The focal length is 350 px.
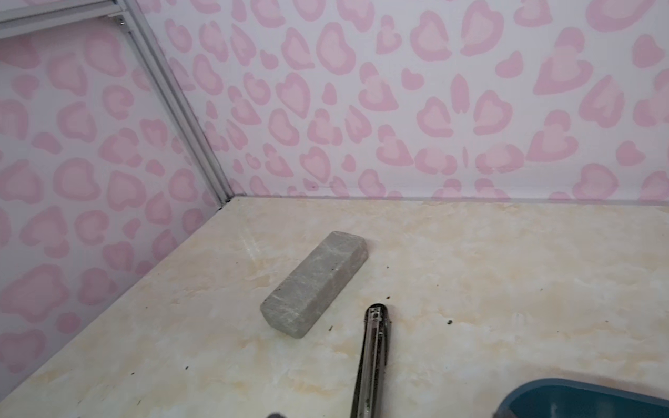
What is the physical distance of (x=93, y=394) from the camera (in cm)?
49.4

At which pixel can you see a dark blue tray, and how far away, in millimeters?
(594, 389), 222 millimeters

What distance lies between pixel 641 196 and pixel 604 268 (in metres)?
0.177

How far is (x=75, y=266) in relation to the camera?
69.7 centimetres

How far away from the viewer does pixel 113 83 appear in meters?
0.745

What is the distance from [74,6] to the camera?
67.0 centimetres

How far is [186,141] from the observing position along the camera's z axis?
2.797ft

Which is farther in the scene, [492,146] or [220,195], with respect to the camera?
[220,195]

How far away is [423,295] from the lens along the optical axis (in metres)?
0.434

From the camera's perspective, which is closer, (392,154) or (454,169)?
(454,169)

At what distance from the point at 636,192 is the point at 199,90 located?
80.8 cm

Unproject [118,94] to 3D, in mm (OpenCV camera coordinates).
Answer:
(-401, -200, 754)

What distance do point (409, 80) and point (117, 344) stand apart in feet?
1.878

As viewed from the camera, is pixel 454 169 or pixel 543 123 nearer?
pixel 543 123

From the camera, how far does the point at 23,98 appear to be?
25.48 inches

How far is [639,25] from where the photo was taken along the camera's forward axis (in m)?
0.374

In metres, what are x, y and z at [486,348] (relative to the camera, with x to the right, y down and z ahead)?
(0.161, 0.138, 0.347)

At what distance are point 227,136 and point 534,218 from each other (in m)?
0.644
